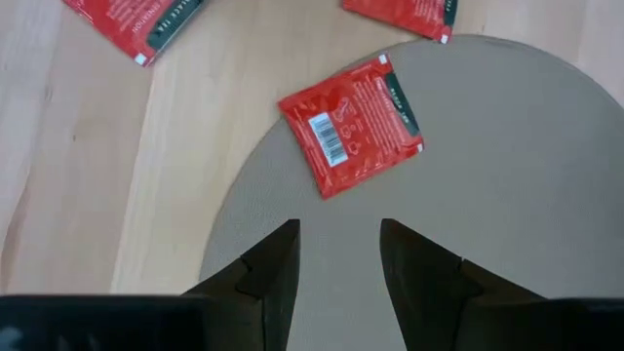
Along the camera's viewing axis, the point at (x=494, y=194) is 21.8 cm out.
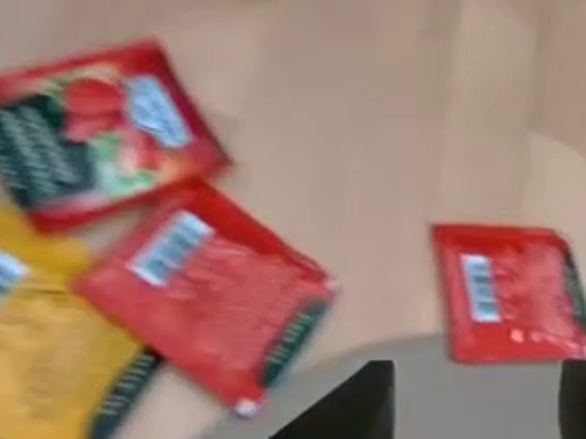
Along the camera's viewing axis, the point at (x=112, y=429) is 22.3 cm out.
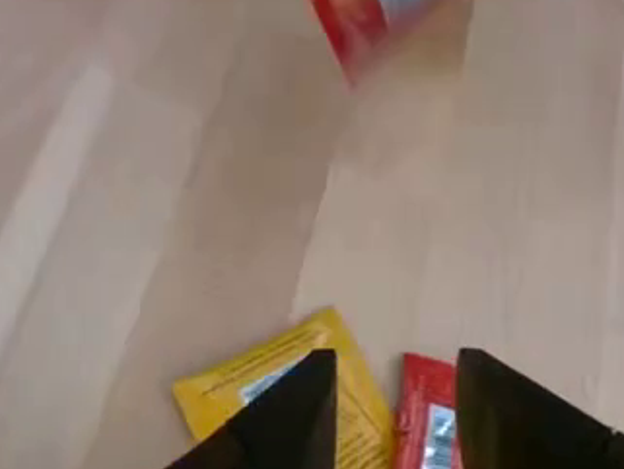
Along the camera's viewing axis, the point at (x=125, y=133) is 21.7 cm out.
